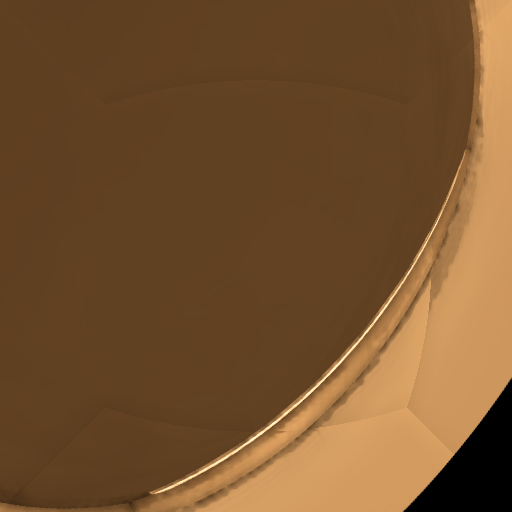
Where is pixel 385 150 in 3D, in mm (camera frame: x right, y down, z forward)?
(138, -113, 193)

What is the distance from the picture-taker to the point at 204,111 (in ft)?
0.252

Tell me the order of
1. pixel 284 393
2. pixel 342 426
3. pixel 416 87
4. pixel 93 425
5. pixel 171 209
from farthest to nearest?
pixel 284 393 > pixel 416 87 > pixel 93 425 > pixel 171 209 > pixel 342 426

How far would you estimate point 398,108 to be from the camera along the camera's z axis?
0.174m

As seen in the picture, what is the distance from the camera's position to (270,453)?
548 mm

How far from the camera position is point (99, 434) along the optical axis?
0.123 meters

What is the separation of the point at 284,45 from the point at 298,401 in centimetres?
79.6

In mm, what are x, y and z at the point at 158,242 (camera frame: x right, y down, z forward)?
(-44, -6, 94)

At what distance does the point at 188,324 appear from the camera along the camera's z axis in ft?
0.433

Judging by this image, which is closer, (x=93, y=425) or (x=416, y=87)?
(x=93, y=425)

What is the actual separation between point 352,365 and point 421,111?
0.822 m

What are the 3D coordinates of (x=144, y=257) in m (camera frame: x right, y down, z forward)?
(-0.050, 0.001, 0.093)

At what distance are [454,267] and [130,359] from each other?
6.94 inches

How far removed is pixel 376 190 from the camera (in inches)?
8.62

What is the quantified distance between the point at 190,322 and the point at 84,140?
0.376 ft

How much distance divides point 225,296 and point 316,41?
17.0 centimetres

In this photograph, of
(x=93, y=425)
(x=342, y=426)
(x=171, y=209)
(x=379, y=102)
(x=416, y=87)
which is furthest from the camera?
(x=416, y=87)

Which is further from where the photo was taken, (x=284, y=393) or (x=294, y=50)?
(x=284, y=393)

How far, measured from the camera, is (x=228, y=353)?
0.181 metres

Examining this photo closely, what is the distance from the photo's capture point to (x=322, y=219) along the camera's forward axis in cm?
17.2

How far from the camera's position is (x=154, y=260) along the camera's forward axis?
97 mm

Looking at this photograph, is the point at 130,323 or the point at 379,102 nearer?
the point at 130,323

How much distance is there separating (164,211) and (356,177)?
164mm
